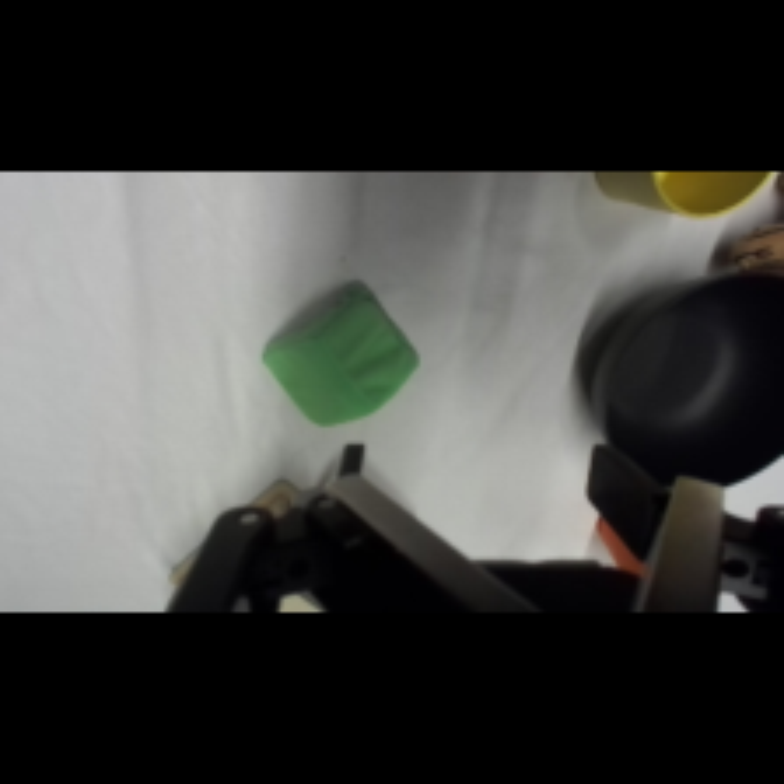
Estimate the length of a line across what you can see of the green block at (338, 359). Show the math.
Real size ≈ 9.5 cm
Edges: (291, 395), (389, 321)
Size in pixels = sqrt((389 - 291)^2 + (395 - 321)^2) = 123 px
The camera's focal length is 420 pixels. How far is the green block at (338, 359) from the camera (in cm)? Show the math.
Distance from the camera = focal length * real size / size in pixels = 420 * 9.5 / 123 = 32.4 cm
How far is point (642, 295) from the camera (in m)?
0.352
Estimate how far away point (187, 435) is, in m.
0.358
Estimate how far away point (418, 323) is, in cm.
34.2
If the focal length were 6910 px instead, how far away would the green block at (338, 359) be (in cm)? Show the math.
Distance from the camera = focal length * real size / size in pixels = 6910 * 9.5 / 123 = 533.7 cm
